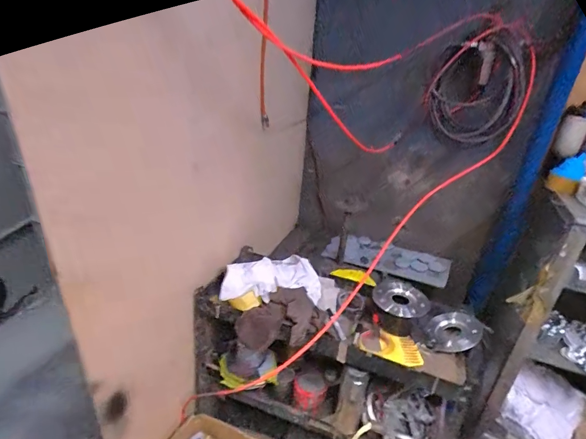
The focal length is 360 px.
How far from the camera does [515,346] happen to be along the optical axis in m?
1.170

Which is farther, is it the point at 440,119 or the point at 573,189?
the point at 440,119

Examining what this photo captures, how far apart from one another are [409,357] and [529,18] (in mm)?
1076

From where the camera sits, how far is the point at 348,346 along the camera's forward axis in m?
0.956

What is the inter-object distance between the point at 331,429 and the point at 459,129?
47.47 inches

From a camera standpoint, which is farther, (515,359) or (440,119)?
(440,119)

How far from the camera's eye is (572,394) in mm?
1351

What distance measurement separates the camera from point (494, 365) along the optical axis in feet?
3.995

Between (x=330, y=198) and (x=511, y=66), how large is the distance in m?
0.884

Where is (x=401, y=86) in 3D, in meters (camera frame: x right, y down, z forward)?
(0.377, -0.463, 1.235)

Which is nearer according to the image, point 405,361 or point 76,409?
point 405,361

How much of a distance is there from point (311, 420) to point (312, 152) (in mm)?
1020

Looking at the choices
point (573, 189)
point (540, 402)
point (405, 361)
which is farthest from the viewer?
point (540, 402)

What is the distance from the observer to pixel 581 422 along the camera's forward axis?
4.367 feet

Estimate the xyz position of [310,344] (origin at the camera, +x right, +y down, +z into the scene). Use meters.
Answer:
(0.048, 0.333, 0.952)

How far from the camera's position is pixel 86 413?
4.552 ft

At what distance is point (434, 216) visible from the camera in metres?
1.511

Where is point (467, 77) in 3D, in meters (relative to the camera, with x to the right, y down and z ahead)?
(0.618, -0.504, 1.258)

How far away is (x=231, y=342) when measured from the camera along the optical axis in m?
1.143

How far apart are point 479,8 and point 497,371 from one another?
1.168m

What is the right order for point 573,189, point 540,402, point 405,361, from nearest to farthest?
point 405,361 → point 573,189 → point 540,402

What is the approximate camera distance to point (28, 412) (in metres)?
1.364

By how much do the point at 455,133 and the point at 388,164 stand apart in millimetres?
295
